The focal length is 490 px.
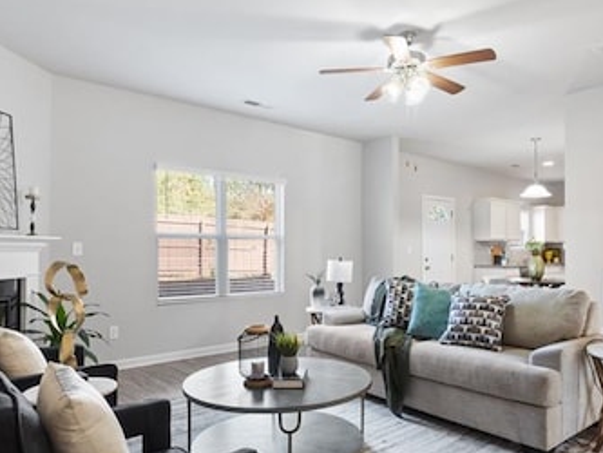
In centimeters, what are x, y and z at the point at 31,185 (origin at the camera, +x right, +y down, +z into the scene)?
(-225, -33, 438)

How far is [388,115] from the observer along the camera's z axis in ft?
18.6

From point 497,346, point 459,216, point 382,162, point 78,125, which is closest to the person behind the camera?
point 497,346

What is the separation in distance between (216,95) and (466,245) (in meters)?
5.36

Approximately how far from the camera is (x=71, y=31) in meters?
3.73

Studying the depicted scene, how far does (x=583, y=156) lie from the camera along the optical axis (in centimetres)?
459

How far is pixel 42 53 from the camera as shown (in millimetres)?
4160

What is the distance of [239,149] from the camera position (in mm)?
5858

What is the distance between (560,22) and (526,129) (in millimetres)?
3069

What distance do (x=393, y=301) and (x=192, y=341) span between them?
8.29ft

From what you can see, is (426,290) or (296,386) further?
(426,290)

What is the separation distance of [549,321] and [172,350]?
374 centimetres

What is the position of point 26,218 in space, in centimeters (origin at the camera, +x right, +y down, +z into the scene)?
(-228, -5, 433)

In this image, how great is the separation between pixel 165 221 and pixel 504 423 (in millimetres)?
3904

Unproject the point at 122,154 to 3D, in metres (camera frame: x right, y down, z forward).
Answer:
(-1.73, -0.69, 5.03)

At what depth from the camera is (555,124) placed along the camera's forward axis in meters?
5.79

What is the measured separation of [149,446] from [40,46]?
3.32 meters

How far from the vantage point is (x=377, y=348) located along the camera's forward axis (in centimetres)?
349

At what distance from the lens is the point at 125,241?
5023 millimetres

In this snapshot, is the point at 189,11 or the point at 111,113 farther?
the point at 111,113

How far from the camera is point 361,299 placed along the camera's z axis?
22.8 ft

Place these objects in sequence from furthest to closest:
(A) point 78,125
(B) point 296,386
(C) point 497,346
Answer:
(A) point 78,125 → (C) point 497,346 → (B) point 296,386
